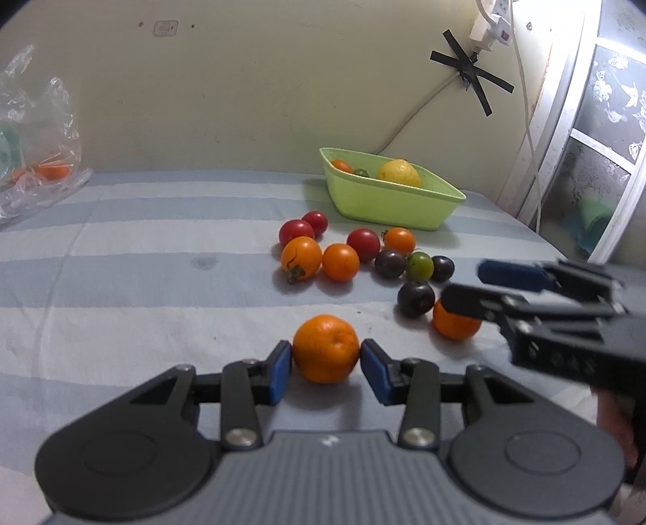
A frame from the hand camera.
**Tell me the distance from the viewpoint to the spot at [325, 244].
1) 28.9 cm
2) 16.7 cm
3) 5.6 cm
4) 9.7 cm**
1)

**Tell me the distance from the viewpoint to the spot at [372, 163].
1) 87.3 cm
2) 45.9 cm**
2)

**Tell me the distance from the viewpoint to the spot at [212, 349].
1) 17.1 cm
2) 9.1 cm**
1)

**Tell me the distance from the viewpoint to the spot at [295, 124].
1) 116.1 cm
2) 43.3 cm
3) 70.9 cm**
2)

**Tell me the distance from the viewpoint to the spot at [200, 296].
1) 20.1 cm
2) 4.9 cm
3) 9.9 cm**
1)

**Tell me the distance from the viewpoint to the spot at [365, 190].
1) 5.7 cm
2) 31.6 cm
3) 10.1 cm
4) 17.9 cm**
2)

